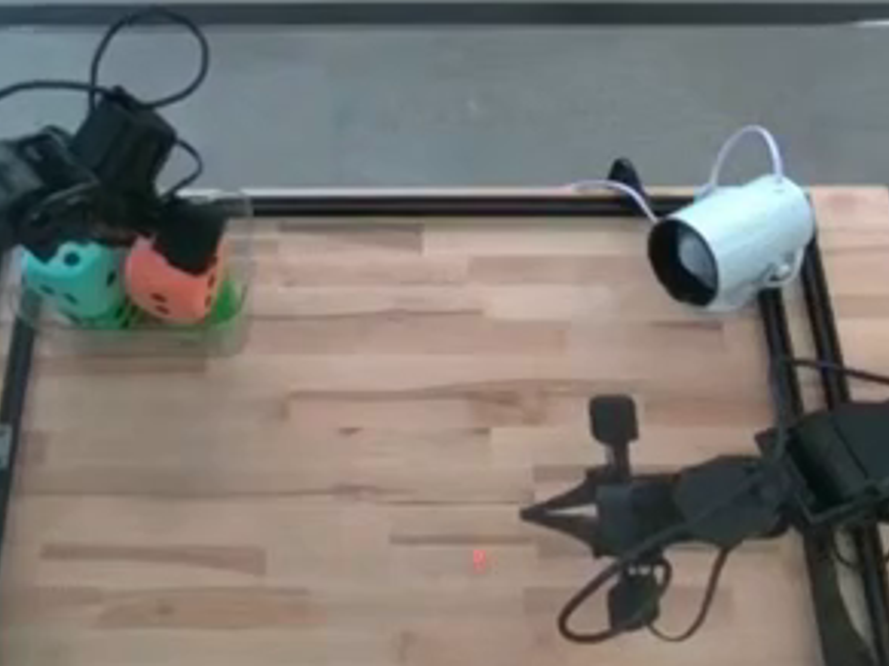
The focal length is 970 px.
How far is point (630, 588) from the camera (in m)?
0.762
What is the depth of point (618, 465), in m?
0.795
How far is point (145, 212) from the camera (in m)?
0.902
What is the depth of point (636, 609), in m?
0.762
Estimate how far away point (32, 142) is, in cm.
78.6
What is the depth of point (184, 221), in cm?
89.7
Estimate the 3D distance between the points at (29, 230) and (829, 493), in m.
0.629
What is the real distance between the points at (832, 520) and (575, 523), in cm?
19.4
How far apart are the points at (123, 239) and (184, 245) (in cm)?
5.9
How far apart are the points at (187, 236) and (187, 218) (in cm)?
1.7
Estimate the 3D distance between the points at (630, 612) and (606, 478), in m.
0.105
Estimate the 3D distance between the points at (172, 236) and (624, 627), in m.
0.519
